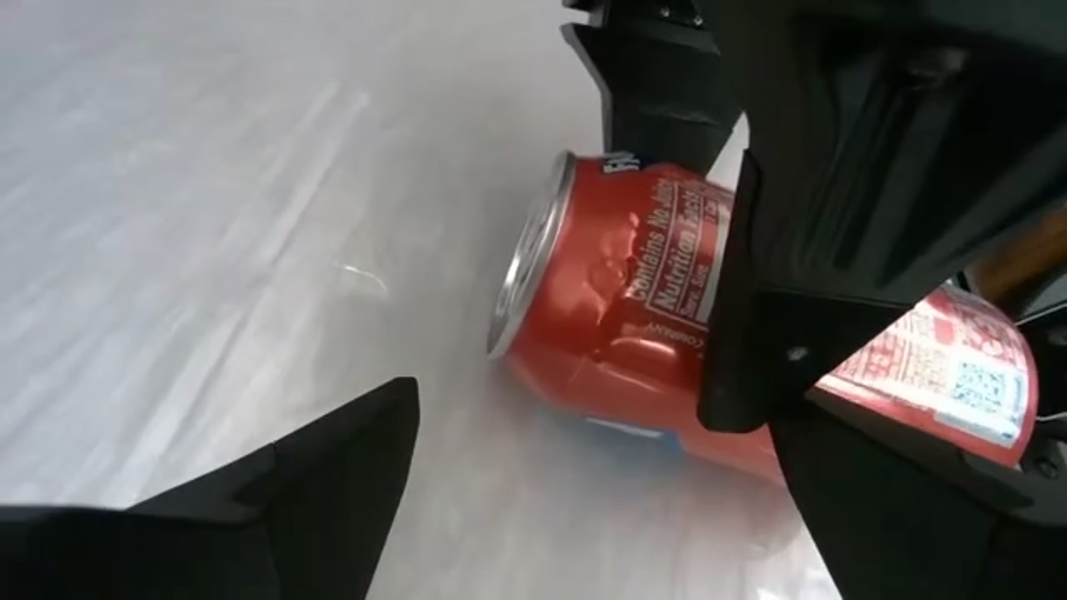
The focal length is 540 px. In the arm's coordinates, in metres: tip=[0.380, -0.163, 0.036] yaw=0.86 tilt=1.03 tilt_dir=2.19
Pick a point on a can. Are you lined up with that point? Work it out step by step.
Can: pixel (606, 300)
Spot straight below the gripper: (588, 399)
Offset right in the image ≈ -0.002 m
Offset up in the image ≈ 0.014 m
Image right, in the arm's axes = (cos(yaw), sin(yaw)) = (cos(0.86), sin(0.86)) = (0.652, 0.758)
Image up, in the arm's axes = (-sin(yaw), cos(yaw)) = (-0.758, 0.652)
Move = offset right * image right + offset up * image up = -0.002 * (0.652, 0.758) + 0.014 * (-0.758, 0.652) = (-0.012, 0.008) m
Target = tip + move = (0.380, -0.163) + (-0.012, 0.008) = (0.368, -0.155) m
Length of the move = sqrt((-0.012)^2 + 0.008^2) = 0.014 m
Lined up (within 0.02 m)? 0.014 < 0.02, so yes
